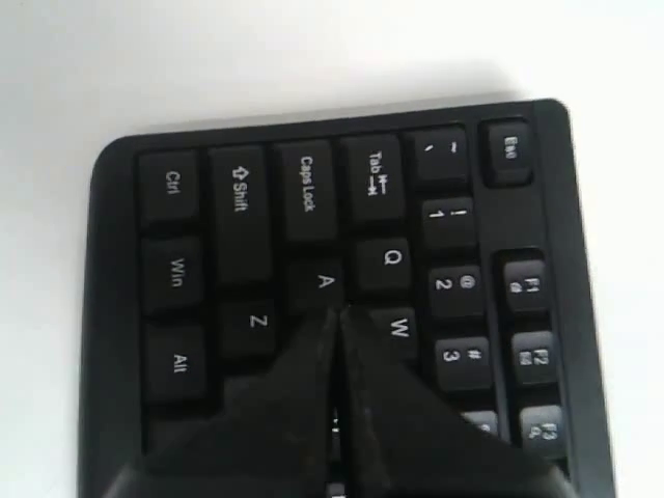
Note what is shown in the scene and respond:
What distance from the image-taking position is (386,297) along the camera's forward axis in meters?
0.139

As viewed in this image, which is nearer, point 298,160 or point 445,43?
point 298,160

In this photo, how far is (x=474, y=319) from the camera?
139 millimetres

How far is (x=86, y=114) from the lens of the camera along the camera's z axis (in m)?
0.160

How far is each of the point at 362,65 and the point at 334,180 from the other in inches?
1.81

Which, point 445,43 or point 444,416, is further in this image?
point 445,43

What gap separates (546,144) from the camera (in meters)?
0.146

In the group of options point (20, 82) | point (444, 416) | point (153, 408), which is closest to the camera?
point (444, 416)

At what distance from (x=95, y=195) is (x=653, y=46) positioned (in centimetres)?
18.0

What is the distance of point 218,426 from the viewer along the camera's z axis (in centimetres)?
6.8

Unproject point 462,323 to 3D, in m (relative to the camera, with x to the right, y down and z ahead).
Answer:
(0.035, 0.026, 0.139)

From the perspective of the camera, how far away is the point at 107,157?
0.147 metres

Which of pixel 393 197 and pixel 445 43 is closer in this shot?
pixel 393 197

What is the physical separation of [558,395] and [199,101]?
13.5 centimetres

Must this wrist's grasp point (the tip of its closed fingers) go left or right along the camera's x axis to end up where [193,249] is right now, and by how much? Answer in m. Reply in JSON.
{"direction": "left", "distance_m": 0.039}

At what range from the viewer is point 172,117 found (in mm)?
161

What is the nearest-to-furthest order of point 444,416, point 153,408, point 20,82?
1. point 444,416
2. point 153,408
3. point 20,82

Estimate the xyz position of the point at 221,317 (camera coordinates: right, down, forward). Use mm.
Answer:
(-30, 24, 138)

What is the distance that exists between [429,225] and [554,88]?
68 millimetres

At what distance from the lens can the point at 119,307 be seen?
0.141 metres

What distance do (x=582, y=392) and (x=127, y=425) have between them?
0.400 ft

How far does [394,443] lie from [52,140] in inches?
5.69

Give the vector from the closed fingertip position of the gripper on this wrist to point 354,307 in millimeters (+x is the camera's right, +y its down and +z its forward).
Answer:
(4, -15, -3)

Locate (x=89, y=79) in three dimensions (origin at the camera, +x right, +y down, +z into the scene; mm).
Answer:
(-75, -46, 161)

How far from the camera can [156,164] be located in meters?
0.144

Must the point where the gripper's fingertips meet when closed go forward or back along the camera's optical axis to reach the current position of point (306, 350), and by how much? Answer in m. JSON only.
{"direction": "back", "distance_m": 0.027}

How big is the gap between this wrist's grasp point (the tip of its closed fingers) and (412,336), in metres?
0.027
